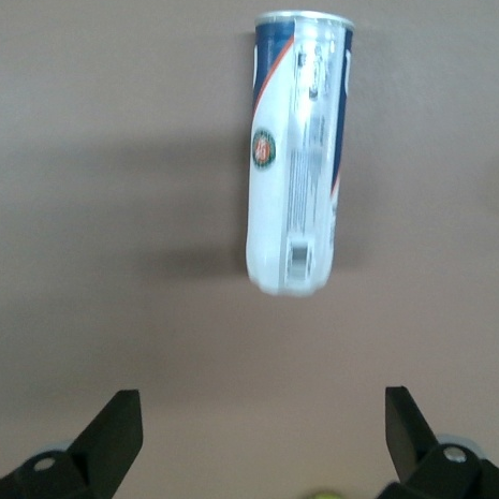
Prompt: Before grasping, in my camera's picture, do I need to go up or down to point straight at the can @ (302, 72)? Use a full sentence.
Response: In the camera picture, the jaws need to travel toward the can by going up.

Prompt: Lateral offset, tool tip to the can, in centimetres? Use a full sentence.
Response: The left/right displacement of the can relative to the tool tip is 2 centimetres to the right.

